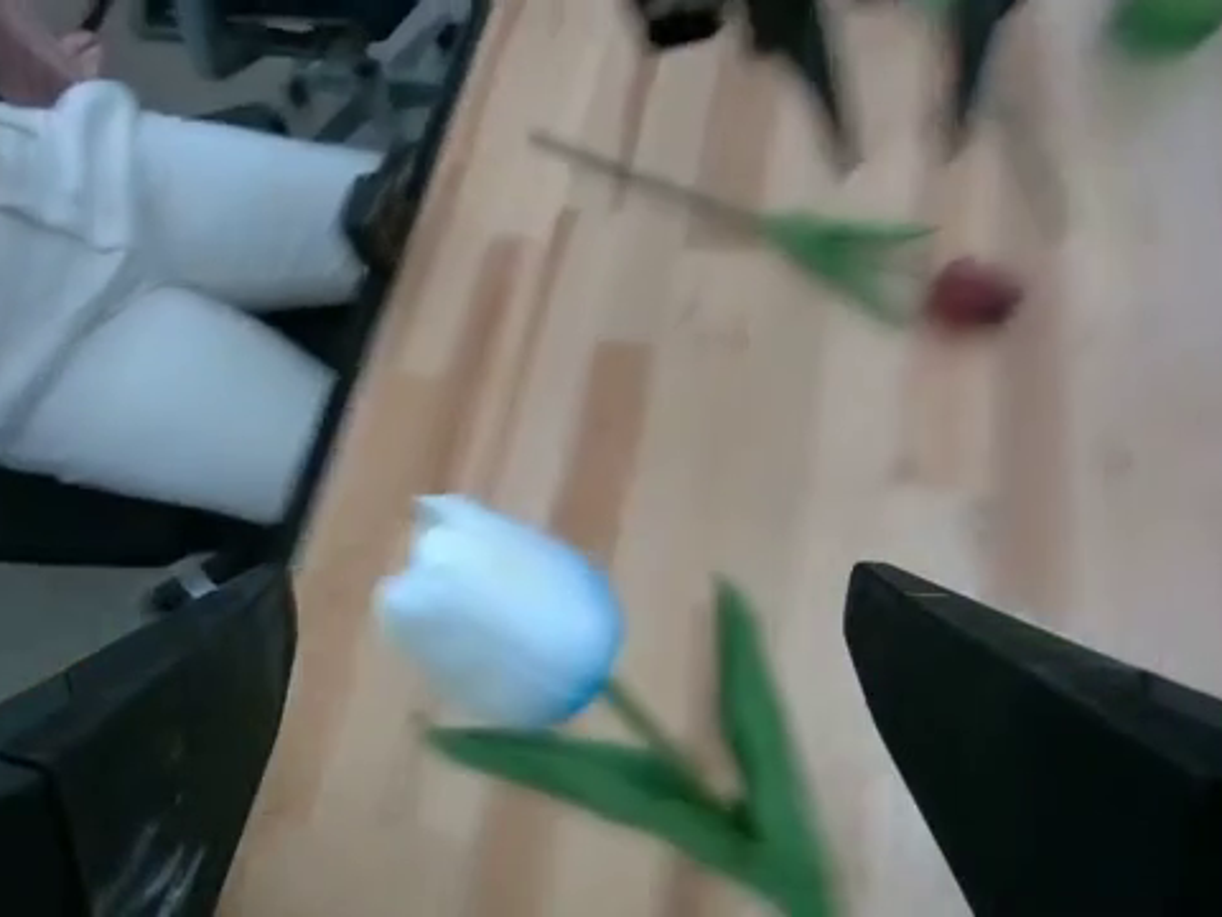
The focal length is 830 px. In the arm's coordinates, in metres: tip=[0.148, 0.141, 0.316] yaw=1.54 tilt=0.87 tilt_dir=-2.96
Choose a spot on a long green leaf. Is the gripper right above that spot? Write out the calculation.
Long green leaf: pixel (749, 691)
Spot straight below the gripper: (685, 815)
Gap right in the image ~ 0.037 m
Gap up in the image ~ 0.056 m
Image right, in the arm's axes = (cos(yaw), sin(yaw)) = (cos(1.54), sin(1.54)) = (0.031, 1.000)
Image up, in the arm's axes = (-sin(yaw), cos(yaw)) = (-1.000, 0.031)
Move = gap right * image right + gap up * image up = 0.037 * (0.031, 1.000) + 0.056 * (-1.000, 0.031) = (-0.055, 0.039) m
New position = tip + move = (0.148, 0.141) + (-0.055, 0.039) = (0.093, 0.180) m
Distance to move = sqrt((-0.055)**2 + 0.039**2) = 0.067 m
Lined up (within 0.02 m)? 0.067 >= 0.02, so no
